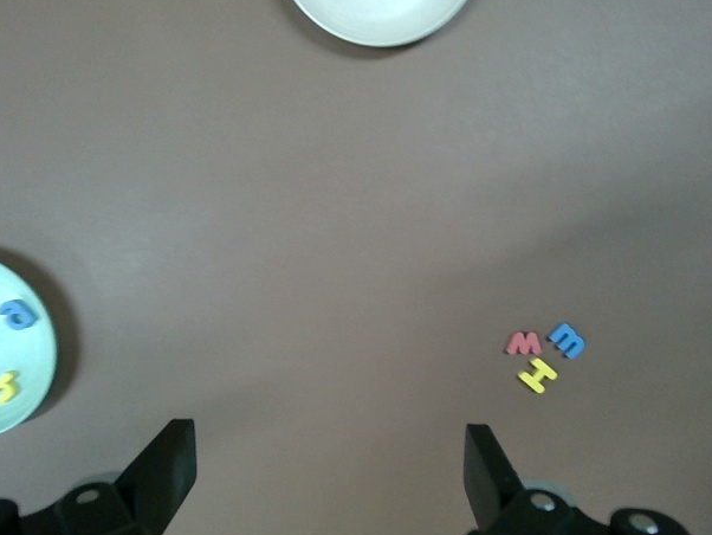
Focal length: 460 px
Who is nearer to the camera, the spot at column 408, row 384 or the spot at column 517, row 508?
[1] the spot at column 408, row 384
[2] the spot at column 517, row 508
2
How far is the spot at column 503, row 386 from me, looking through this camera?
[1] 20in
[2] 11in
1
What's the length of the vector from the spot at column 517, row 508 to the spot at column 292, row 354?
[1] 16in
[2] 33in
1
